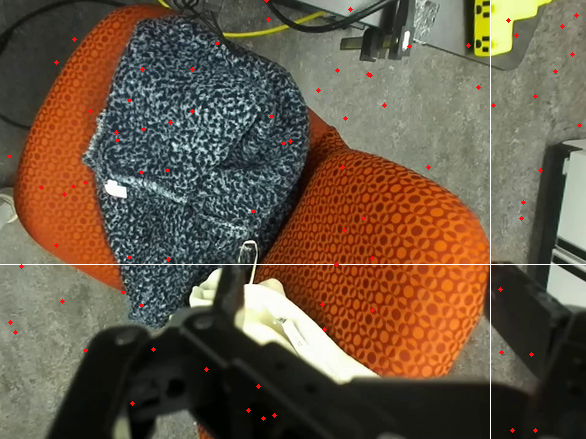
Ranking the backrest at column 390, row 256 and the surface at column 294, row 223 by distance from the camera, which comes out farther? surface at column 294, row 223
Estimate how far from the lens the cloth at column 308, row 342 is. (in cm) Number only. 56
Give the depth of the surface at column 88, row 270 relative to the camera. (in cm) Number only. 86
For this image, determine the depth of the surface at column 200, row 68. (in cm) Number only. 68
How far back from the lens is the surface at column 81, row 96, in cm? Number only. 77
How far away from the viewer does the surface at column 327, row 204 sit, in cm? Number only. 64
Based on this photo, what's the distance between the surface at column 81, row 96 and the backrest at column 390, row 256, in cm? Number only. 60
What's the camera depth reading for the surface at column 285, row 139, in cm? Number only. 70
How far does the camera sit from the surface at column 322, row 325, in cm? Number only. 60
